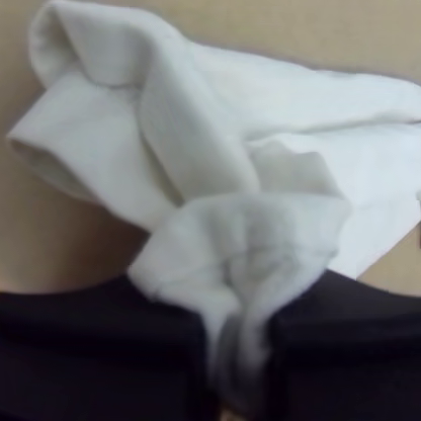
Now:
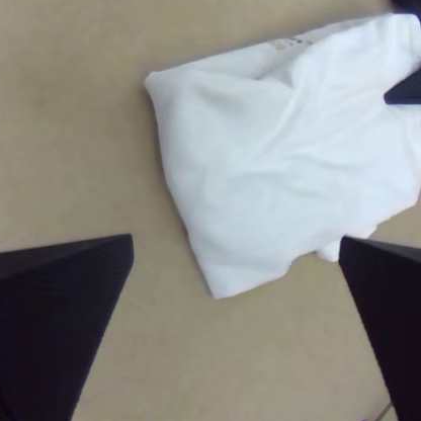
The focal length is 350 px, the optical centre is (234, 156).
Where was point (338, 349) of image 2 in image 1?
hidden
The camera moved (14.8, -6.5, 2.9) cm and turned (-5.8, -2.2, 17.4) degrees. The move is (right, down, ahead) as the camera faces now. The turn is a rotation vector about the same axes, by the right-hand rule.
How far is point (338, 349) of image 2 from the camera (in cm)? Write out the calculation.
Match in image 1: hidden, so can't triangulate
Depth by eye ≈ 32.9 cm
